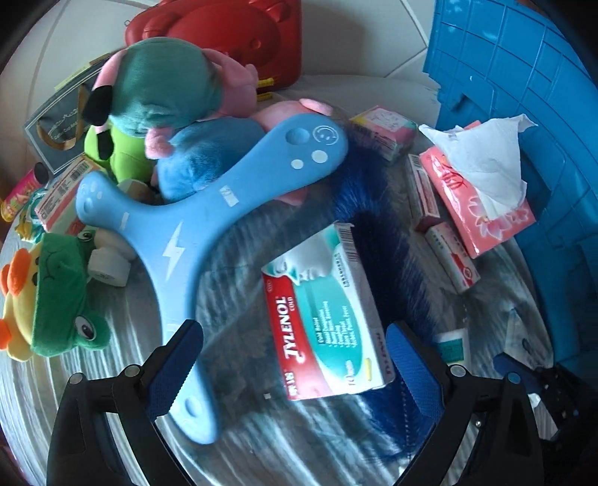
**Question:** Range to the surface at column 400, row 119? No need to be exact.
**Answer:** Depth: 0.25 metres.

**Question:** In this picture, how far from the camera is the surface at column 335, row 132? No need to be exact.
**Answer:** 0.15 metres, roughly.

**Question:** The surface at column 220, row 302 further away than the surface at column 211, row 392? Reply YES or NO.
**Answer:** YES

**Question:** Distance, the surface at column 191, row 208 to the surface at column 400, row 119? No need to be exact.
**Answer:** That's roughly 0.28 metres.

**Question:** What's the distance to the surface at column 453, row 219 from the camera position? No need to be exact.
**Answer:** I'd say 0.21 metres.

**Question:** In this picture, how far from the camera is the surface at column 191, row 208? No need to be exact.
**Answer:** About 0.14 metres.

**Question:** Camera-to-surface at column 179, row 212 range? No need to be exact.
**Answer:** Estimated at 0.14 metres.

